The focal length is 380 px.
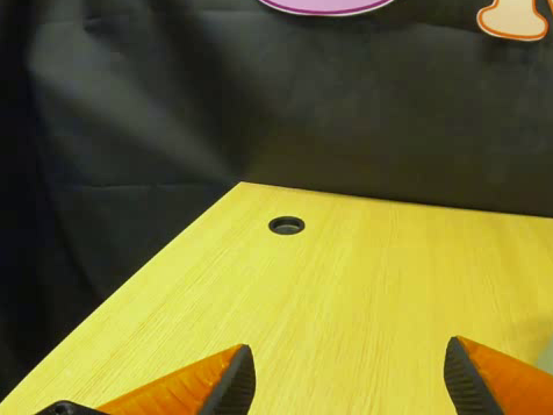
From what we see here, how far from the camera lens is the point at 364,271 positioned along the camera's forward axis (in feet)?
1.41

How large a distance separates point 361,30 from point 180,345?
20.01 inches

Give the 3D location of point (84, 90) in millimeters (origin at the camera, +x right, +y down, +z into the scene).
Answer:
(-352, -224, 569)

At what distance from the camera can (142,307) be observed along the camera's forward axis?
0.37 meters

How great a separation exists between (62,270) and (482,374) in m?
0.84

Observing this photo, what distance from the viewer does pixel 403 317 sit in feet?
1.14

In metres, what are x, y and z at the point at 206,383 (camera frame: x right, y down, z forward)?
(-0.027, 0.068, 0.114)

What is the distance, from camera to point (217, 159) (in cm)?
64.4

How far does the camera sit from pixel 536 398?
0.08m

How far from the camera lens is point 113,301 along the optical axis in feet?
1.22

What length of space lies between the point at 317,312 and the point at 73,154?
1.797 ft

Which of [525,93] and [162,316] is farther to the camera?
[525,93]

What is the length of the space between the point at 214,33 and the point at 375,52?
0.26 meters

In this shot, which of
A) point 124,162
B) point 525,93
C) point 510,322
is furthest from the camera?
point 124,162

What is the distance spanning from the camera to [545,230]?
1.603 ft

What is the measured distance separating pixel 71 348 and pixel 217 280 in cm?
19.0

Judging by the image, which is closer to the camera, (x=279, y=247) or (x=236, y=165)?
(x=279, y=247)

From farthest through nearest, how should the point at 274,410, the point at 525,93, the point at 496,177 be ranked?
the point at 496,177, the point at 525,93, the point at 274,410

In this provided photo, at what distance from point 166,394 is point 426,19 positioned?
0.56 m

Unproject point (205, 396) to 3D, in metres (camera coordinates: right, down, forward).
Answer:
(-0.026, 0.068, 0.104)

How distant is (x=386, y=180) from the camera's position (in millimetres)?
596

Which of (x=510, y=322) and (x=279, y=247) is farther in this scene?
(x=279, y=247)

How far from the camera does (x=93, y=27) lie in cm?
52.3
